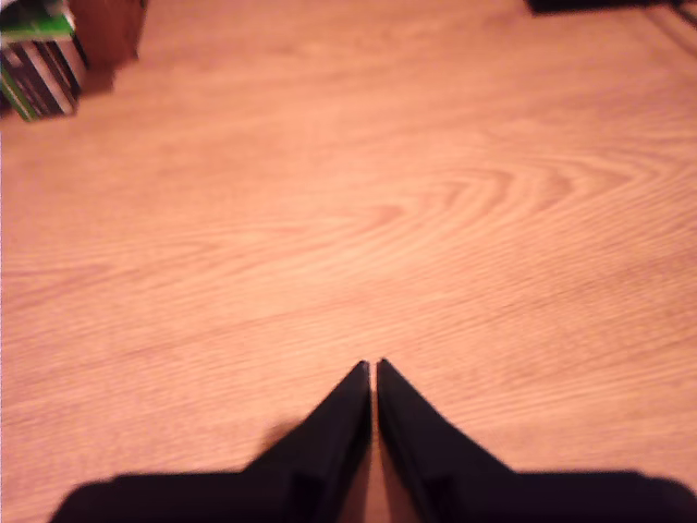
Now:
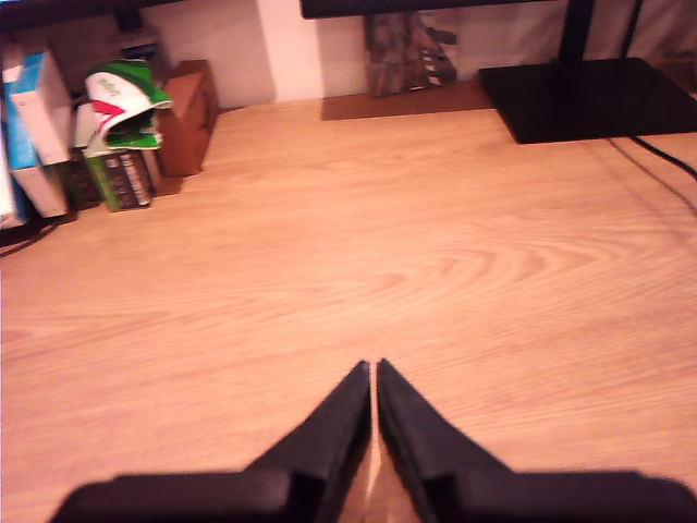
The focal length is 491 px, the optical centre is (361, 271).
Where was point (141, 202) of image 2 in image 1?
[63, 108]
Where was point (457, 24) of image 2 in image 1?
out of view
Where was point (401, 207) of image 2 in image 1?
[392, 109]
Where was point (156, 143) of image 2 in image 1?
[70, 27]
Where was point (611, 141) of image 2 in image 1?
[647, 12]
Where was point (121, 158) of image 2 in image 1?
[27, 54]
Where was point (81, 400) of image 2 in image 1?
[15, 389]
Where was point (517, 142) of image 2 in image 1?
[533, 13]
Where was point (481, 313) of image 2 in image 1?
[496, 256]
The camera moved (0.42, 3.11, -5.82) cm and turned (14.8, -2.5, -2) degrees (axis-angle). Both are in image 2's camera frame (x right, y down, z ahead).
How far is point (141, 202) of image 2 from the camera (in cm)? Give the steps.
Match in image 1: (63, 108)
Lens distortion: small
Without the rotation = (63, 108) rotated by (-14.8, 2.5, 2) degrees = (109, 234)
Shift in x = 109 - 141 = -32 px
Pixels from centre = 109 - 361 = -252 px
Depth = (focal length * move right - pixels from centre * move ahead) / shift = (491 * 0.42 - (-252) * (-5.82)) / (-32) = (206.22 - 1466.64) / (-32) = -1260.42 / (-32) = 39.4 cm
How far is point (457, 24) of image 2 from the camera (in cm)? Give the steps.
Match in image 1: out of view, so can't triangulate
Depth by eye ~ 54.3 cm
